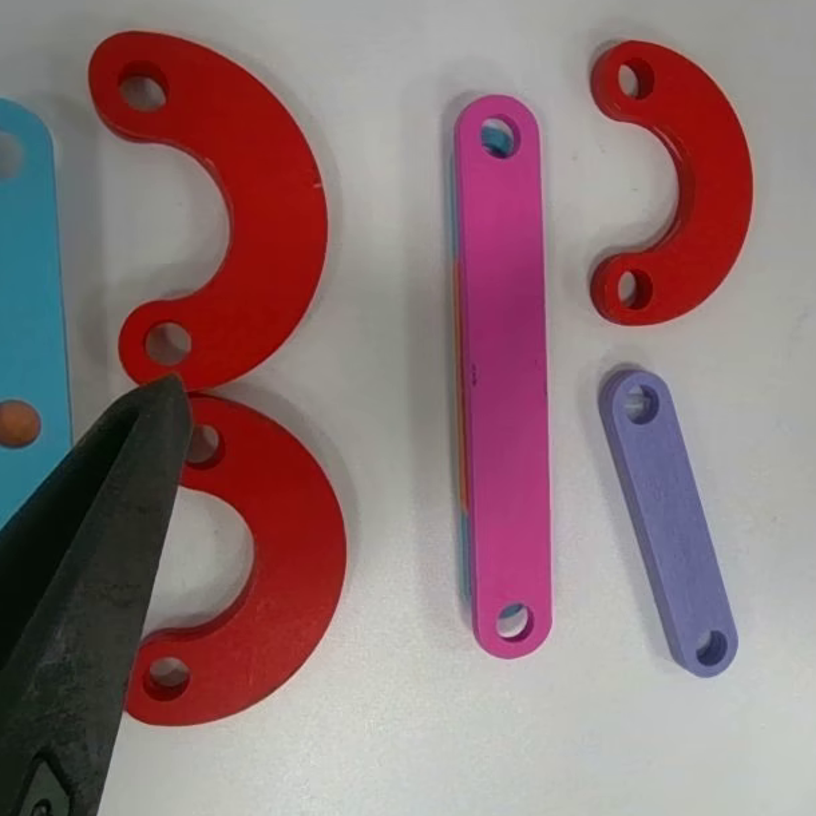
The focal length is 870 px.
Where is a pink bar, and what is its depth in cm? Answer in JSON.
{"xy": [498, 182], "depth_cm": 19.8}
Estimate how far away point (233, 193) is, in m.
0.18
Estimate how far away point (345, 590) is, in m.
0.20
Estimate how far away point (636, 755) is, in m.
0.24
